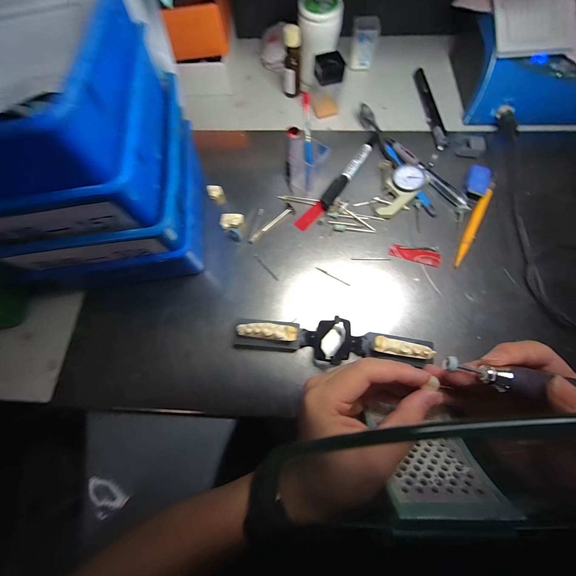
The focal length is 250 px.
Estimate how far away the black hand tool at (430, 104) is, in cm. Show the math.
Edges: (416, 70), (444, 150)
Real size across the line of sight ≈ 11.9 cm
Size in pixels = sqrt((444 - 416)^2 + (150 - 70)^2) = 85 px
Distance = focal length * real size / size in pixels = 250 * 11.9 / 85 = 35.0 cm
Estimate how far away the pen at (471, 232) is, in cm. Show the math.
Edges: (489, 188), (456, 267)
Real size across the line of sight ≈ 9.9 cm
Size in pixels = sqrt((489 - 456)^2 + (267 - 188)^2) = 86 px
Distance = focal length * real size / size in pixels = 250 * 9.9 / 86 = 28.8 cm
